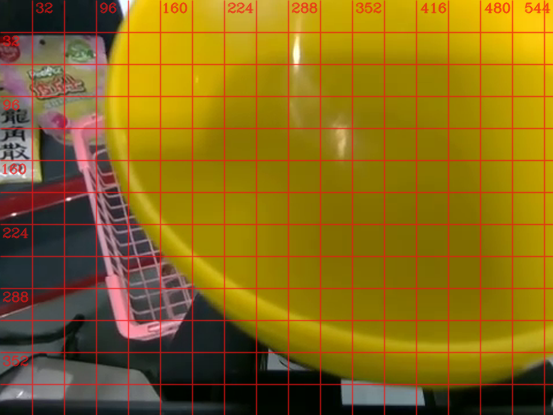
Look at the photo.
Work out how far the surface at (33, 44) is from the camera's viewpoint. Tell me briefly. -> 598 millimetres, roughly.
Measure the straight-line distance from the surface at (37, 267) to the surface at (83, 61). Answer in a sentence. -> They're about 673 millimetres apart.
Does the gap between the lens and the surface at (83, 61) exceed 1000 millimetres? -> no
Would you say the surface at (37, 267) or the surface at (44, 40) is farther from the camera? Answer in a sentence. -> It would be the surface at (37, 267).
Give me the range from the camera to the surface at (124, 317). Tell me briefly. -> About 445 millimetres from the camera.
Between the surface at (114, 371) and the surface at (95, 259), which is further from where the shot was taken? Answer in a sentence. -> The surface at (95, 259) is more distant.
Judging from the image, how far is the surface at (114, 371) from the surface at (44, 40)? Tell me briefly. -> Looks like 684 millimetres.
